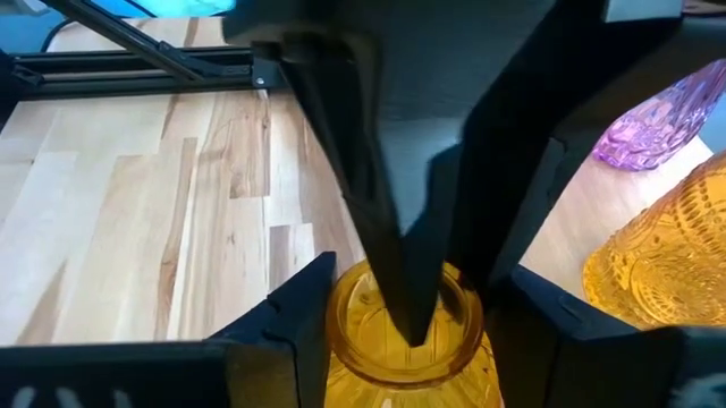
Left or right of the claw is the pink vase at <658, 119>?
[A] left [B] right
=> [B] right
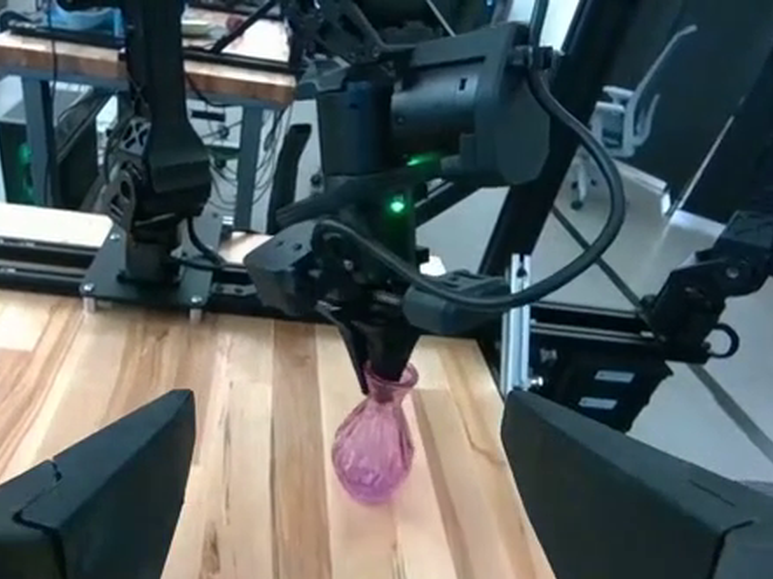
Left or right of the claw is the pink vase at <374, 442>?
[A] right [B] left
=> [A] right
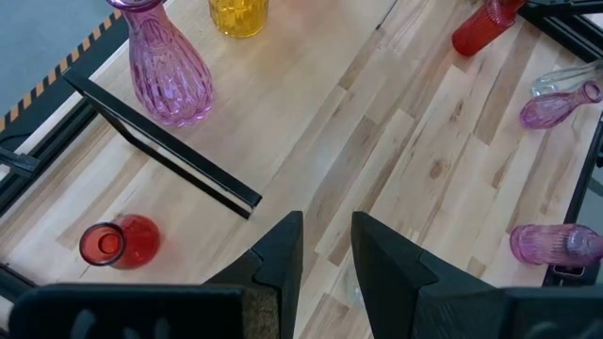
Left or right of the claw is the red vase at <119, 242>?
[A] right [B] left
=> [B] left
